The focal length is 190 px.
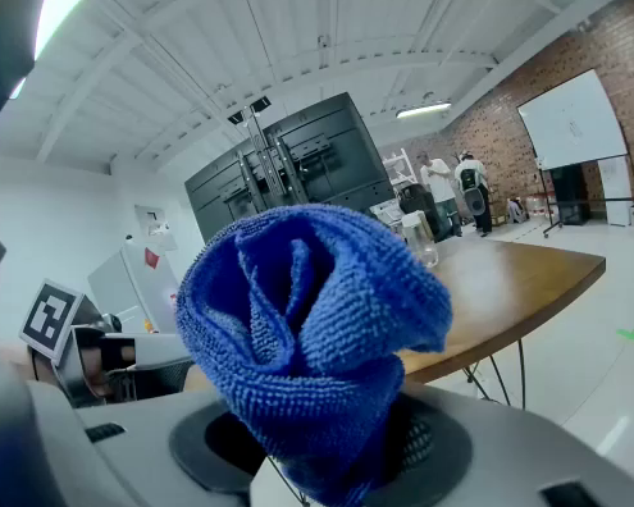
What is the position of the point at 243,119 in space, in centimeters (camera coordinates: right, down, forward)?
(-41.3, -76.7, 98.3)

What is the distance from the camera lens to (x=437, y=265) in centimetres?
49.0

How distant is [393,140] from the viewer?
3.54 metres

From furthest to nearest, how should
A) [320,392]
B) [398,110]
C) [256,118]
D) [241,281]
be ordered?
[398,110] → [256,118] → [241,281] → [320,392]

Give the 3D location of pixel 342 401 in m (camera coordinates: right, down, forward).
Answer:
(0.007, 0.042, 0.045)

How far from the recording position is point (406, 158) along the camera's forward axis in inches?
134.07

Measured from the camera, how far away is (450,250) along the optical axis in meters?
0.57

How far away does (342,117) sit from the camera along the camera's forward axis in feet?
3.22

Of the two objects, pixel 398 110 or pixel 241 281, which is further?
pixel 398 110

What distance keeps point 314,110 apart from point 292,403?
1292 millimetres

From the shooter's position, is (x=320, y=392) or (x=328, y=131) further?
(x=328, y=131)

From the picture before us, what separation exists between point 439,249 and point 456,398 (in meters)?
0.70

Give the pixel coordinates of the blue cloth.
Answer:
(302,319)

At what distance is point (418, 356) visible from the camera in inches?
8.14

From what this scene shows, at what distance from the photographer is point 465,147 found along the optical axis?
126.65 inches

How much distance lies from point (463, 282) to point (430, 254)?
0.17m

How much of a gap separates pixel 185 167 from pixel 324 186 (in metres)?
2.71

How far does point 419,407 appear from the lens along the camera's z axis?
2.21 inches
